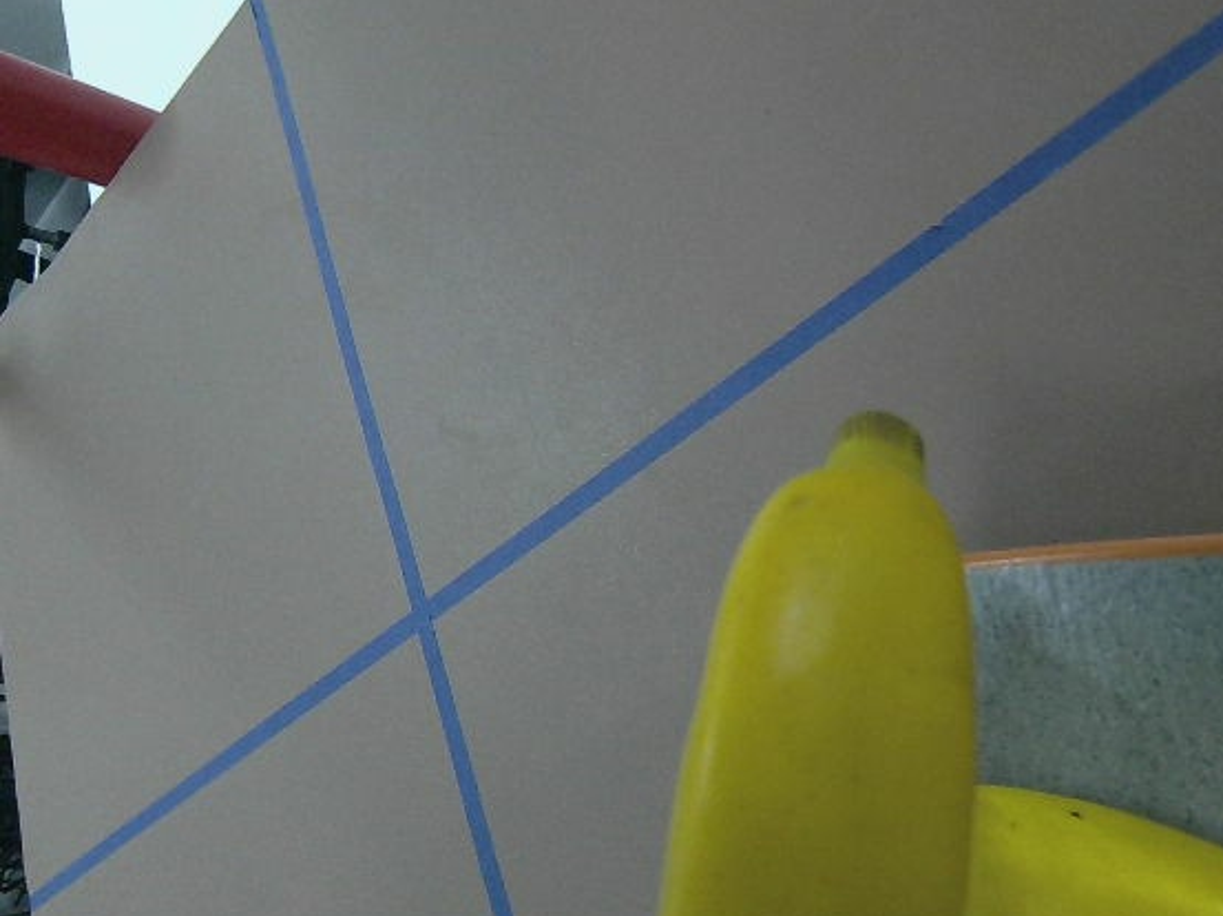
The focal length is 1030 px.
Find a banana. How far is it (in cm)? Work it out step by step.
Position in the image: (819, 837)
Edge pixels: (700, 691), (973, 714)
Size in pixels = √((973 - 700)² + (714 - 691)²) = 274 px
Real size ≈ 3.2 cm
Distance from the camera = focal length · real size / size in pixels = 1030 · 3.2 / 274 = 12.0 cm
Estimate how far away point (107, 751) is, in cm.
59.9
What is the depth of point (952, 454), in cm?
31.5
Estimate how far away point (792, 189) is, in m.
0.361
